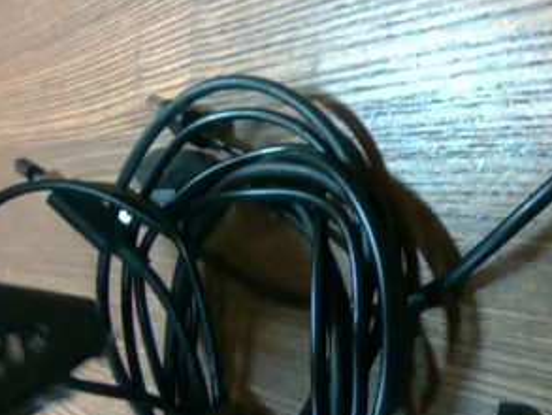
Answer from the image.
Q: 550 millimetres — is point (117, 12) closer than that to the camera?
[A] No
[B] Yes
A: [B]
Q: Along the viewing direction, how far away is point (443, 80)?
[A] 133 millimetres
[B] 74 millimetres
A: [A]
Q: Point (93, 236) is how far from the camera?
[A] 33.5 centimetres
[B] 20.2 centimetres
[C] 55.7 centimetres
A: [B]
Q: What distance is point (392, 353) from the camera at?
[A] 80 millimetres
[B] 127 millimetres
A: [B]
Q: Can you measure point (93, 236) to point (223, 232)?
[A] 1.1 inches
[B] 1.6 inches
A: [B]
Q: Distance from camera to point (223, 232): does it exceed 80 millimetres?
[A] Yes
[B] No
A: [A]
